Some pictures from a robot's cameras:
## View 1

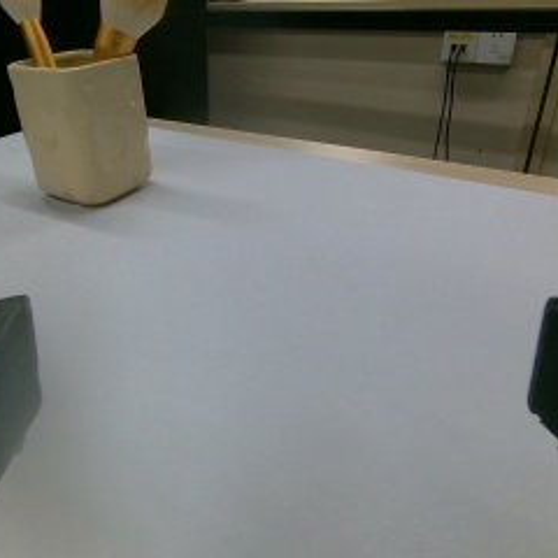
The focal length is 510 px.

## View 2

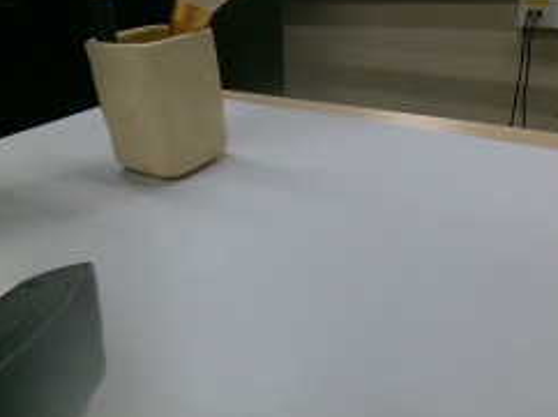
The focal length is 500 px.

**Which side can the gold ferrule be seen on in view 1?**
left

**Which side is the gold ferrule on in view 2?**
left

